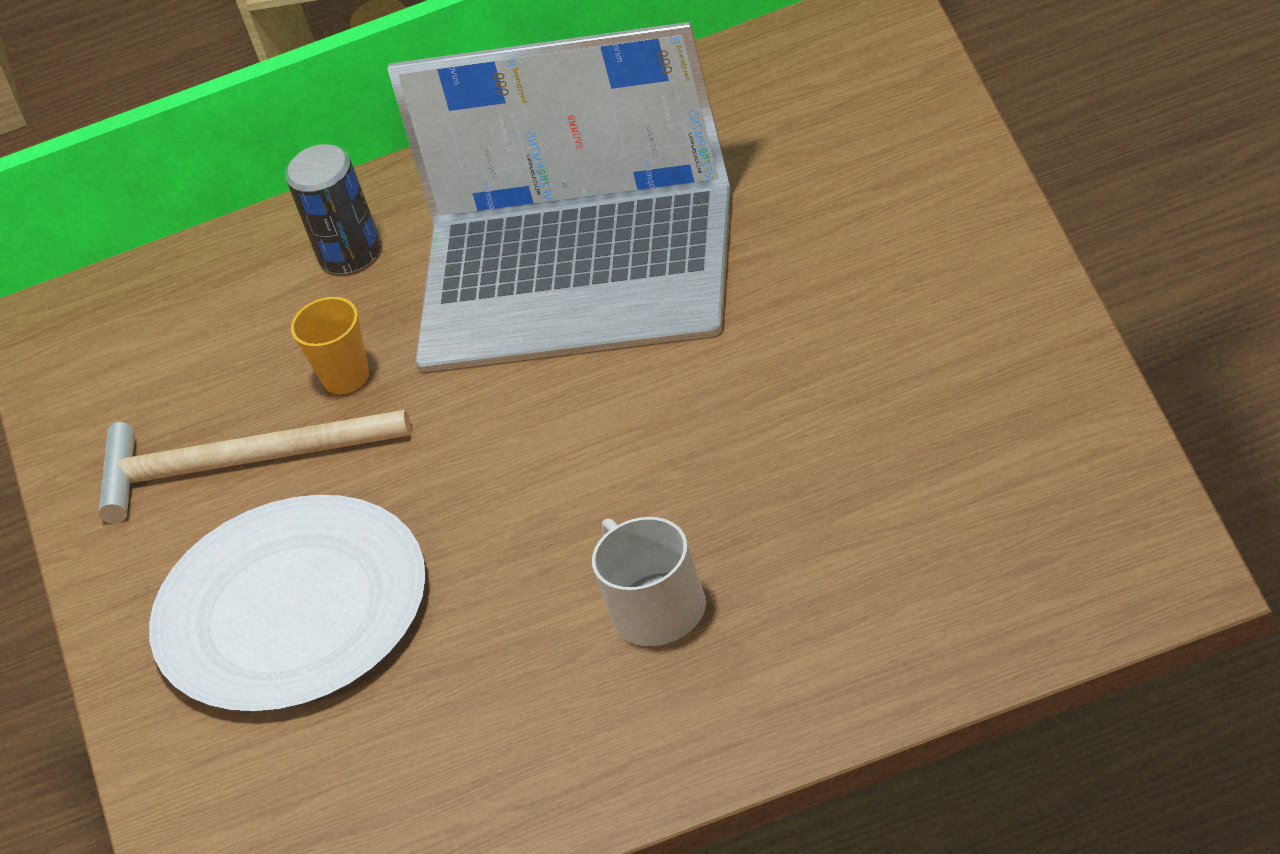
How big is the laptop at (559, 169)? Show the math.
Actual size ≈ 30.5 cm
Endpoints: (544, 42), (582, 352)
Size in the image = √((582 - 544)² + (352 - 42)²) = 312 px
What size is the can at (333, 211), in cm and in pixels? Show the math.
Actual size ≈ 13.3 cm
Endpoints: (309, 147), (356, 270)
Size in the image = √((356 - 309)² + (270 - 147)²) = 132 px
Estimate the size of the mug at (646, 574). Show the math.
Actual size ≈ 11.6 cm
Endpoints: (628, 521), (669, 642)
Size in the image = √((669 - 628)² + (642 - 521)²) = 128 px
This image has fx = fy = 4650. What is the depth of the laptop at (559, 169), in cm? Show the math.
Depth = focal length · actual size / size in the image = 4650 · 30.5 / 312 = 454.6 cm
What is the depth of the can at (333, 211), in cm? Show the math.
Depth = focal length · actual size / size in the image = 4650 · 13.3 / 132 = 468.5 cm
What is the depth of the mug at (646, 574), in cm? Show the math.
Depth = focal length · actual size / size in the image = 4650 · 11.6 / 128 = 421.4 cm
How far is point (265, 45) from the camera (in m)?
5.568
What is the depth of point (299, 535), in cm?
435.9
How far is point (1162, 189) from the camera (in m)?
5.729
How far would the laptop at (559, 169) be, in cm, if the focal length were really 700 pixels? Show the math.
Depth = focal length · actual size / size in the image = 700 · 30.5 / 312 = 68.4 cm
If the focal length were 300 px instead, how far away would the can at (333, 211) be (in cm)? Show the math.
Depth = focal length · actual size / size in the image = 300 · 13.3 / 132 = 30.2 cm
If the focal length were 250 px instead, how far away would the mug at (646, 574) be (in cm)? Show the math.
Depth = focal length · actual size / size in the image = 250 · 11.6 / 128 = 22.7 cm
